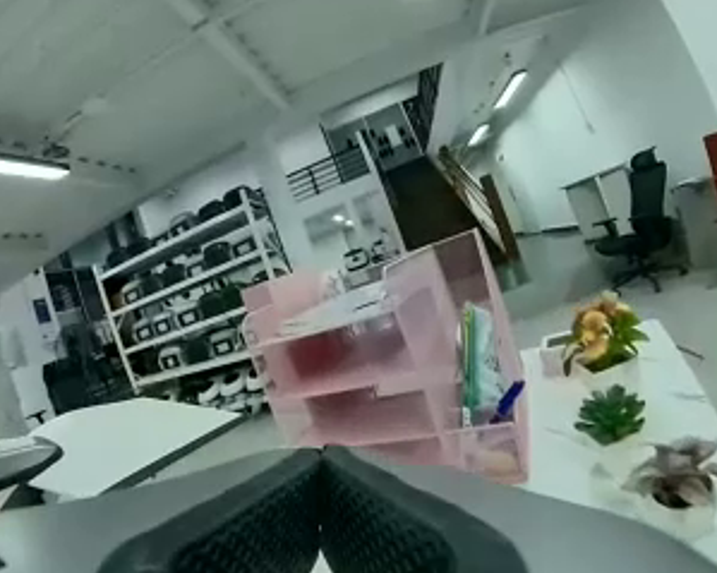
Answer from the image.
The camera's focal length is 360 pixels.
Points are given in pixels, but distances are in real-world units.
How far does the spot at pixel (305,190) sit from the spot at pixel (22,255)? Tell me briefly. Looks like 3.95 m.
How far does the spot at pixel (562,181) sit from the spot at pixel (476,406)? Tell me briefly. Looks like 4.60 m.
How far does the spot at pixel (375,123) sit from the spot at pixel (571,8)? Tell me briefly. Looks like 2.69 m.
